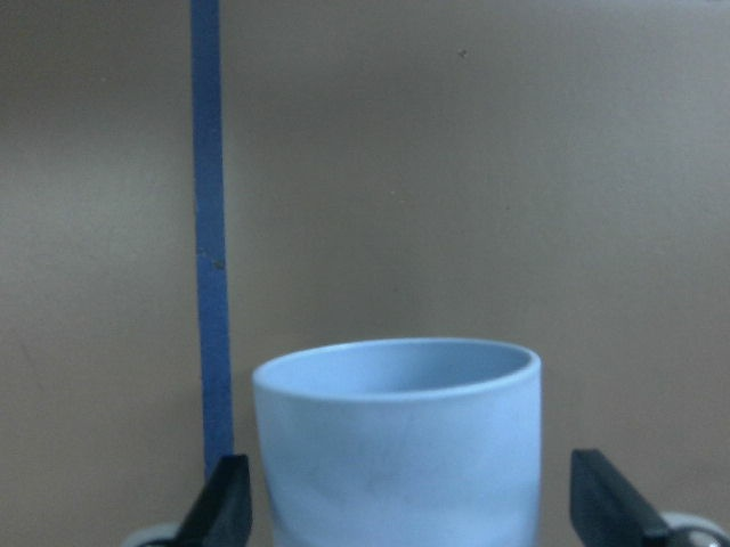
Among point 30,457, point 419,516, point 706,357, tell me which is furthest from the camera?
point 706,357

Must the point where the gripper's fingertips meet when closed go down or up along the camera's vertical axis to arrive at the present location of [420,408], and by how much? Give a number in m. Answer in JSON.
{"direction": "up", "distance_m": 0.024}

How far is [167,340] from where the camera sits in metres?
0.179

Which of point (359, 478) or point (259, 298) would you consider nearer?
point (359, 478)

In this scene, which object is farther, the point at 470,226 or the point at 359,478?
the point at 470,226

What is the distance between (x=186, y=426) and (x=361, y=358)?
64 millimetres

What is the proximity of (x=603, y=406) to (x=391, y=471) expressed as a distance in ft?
0.328

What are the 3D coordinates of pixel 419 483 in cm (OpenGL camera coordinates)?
(1.3, -5.3, -13.4)

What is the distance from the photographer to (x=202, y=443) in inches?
7.04

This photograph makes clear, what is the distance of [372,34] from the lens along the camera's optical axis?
0.188m

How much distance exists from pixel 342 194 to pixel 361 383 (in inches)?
2.57

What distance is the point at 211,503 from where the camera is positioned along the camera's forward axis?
0.120 metres

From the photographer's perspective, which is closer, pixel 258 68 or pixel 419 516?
pixel 419 516

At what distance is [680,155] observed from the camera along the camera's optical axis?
198mm

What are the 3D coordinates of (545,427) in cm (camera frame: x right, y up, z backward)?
(6.5, -5.5, -19.1)

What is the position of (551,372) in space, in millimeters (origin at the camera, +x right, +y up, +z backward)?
(67, -35, -191)

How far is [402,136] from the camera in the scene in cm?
18.8

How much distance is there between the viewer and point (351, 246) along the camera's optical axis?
18.5 centimetres

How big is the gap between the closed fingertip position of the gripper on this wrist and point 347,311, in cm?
5.5

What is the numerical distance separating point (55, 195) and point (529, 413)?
0.556 feet

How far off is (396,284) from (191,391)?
7.9cm

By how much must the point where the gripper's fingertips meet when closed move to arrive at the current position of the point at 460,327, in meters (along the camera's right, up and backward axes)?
(0.021, 0.039, -0.028)

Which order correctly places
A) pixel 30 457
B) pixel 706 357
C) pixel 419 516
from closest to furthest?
pixel 419 516
pixel 30 457
pixel 706 357

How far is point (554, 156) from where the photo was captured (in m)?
0.193

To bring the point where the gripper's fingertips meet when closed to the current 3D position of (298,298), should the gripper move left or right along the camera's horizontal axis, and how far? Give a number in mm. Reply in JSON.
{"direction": "left", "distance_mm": 36}

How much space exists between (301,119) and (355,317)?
0.072 metres

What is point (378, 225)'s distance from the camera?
0.186 metres
